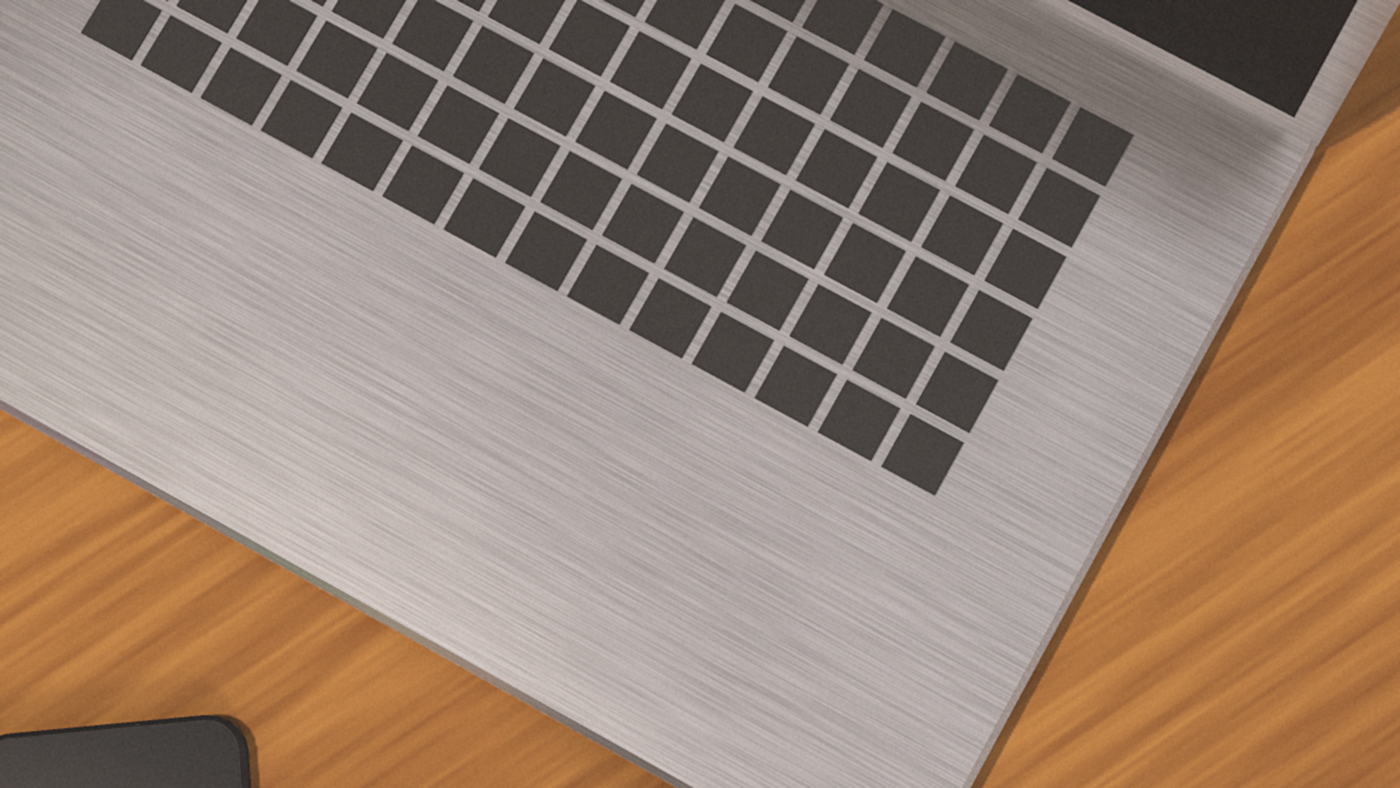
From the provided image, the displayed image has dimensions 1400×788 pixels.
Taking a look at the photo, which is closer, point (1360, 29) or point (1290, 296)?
point (1360, 29)

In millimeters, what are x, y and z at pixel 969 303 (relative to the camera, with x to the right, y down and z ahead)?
(71, -24, 861)

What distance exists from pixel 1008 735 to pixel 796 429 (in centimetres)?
9.7

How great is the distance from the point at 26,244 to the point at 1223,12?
12.68 inches

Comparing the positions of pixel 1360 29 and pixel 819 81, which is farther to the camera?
pixel 819 81

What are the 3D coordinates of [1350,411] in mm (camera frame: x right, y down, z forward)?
(173, 5, 864)

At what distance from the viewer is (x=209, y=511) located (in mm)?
858

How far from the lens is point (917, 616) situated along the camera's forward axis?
33.31 inches

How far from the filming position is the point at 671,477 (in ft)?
2.806

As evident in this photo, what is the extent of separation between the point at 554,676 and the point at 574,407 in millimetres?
71

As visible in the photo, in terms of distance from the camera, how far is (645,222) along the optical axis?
0.867 m

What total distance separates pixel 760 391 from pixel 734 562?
4.6 centimetres

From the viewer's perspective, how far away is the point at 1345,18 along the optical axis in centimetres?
79.3

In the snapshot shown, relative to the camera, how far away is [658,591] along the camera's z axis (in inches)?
33.46

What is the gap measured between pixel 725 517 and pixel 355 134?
0.144 metres

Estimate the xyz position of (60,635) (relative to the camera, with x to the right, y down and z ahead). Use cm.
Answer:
(-17.0, 6.4, 86.5)

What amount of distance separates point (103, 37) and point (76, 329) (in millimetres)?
81

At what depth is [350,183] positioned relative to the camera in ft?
2.864

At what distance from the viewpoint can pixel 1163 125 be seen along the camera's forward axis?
2.848 ft

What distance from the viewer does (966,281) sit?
0.862 m

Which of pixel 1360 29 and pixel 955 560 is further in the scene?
pixel 955 560
